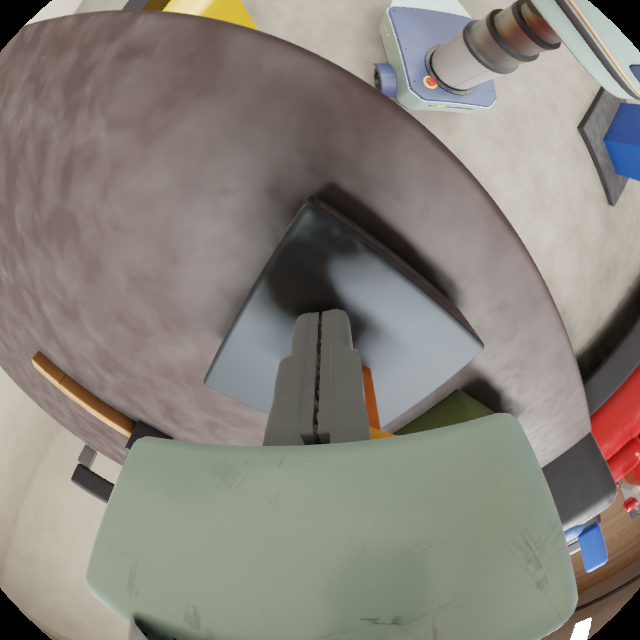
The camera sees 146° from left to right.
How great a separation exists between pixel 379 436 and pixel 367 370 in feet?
0.163

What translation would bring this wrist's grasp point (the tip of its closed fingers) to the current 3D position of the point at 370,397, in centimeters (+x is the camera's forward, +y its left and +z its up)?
(-1.7, -2.2, -4.9)

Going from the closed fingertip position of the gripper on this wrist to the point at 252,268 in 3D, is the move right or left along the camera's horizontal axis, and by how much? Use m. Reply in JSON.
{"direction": "left", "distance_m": 0.045}

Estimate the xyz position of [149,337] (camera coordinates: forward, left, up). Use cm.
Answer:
(18.9, 15.2, -1.6)

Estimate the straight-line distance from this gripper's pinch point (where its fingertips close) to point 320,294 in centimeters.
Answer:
2.3

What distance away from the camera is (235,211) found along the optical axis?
13.2 cm

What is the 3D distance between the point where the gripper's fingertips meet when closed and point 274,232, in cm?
5.0

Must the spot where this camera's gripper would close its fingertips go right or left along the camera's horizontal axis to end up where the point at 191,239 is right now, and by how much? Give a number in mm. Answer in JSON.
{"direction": "left", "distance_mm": 85}

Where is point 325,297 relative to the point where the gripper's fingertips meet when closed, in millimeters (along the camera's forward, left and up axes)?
(-22, 0, -1)

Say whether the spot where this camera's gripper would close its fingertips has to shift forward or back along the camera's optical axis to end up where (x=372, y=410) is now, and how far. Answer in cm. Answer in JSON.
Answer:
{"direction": "back", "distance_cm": 2.4}

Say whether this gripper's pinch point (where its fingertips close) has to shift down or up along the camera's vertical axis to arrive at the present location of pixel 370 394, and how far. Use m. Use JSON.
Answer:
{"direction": "down", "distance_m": 0.048}

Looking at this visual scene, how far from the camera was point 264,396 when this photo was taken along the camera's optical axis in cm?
15.4

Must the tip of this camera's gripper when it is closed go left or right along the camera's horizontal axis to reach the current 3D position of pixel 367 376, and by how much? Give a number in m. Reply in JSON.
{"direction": "right", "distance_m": 0.023}

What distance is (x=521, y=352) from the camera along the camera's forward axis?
190 mm

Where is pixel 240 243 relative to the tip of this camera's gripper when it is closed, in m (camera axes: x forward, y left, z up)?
(0.009, 0.051, 0.036)

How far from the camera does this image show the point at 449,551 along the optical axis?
20 millimetres

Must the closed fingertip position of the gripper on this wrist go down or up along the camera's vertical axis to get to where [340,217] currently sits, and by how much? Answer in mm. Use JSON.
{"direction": "up", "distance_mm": 39}

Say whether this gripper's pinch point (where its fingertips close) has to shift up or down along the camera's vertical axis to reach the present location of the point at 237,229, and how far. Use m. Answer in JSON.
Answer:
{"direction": "up", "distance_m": 0.043}
